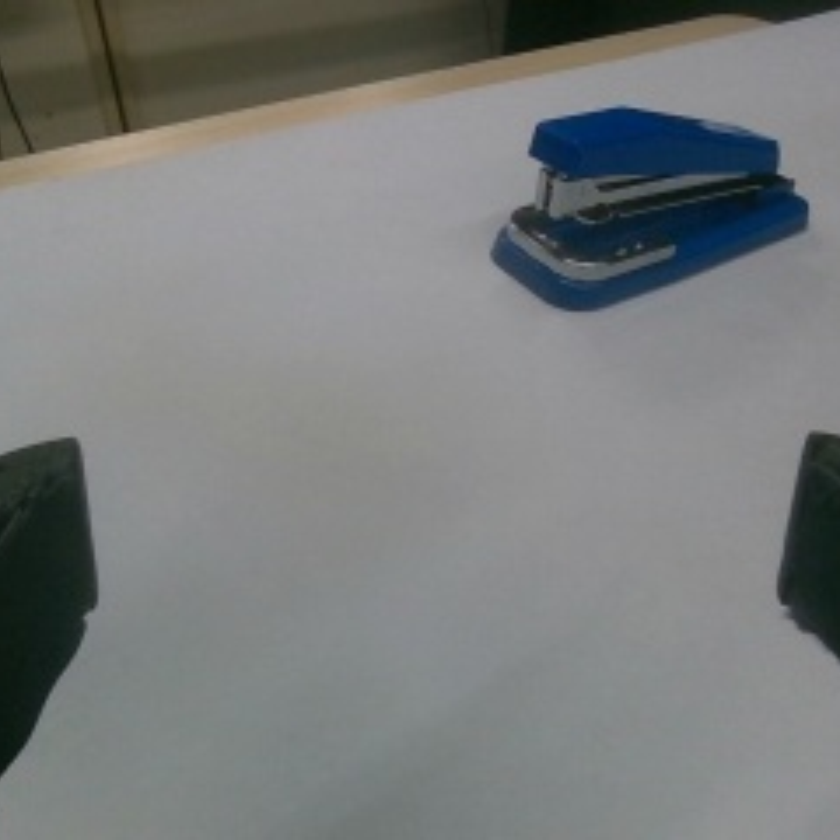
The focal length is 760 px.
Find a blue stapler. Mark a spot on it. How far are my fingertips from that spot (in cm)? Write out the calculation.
Where the fingertips would meet: pixel (425, 471), depth ≈ 11.4 cm
Blue stapler: pixel (666, 197), depth ≈ 29.0 cm
Ahead = object depth − fingertip depth = 29.0 − 11.4 = 17.6 cm
Right of the fingertips ≈ 10.7 cm
Down from the fingertips ≈ -9.3 cm
Distance = √(ahead² + right² + down²) = √(17.6² + 10.7² + (-9.3)²) = 22.6 cm
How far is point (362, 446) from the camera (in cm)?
22.8
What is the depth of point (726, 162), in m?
0.291
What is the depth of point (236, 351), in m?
0.264
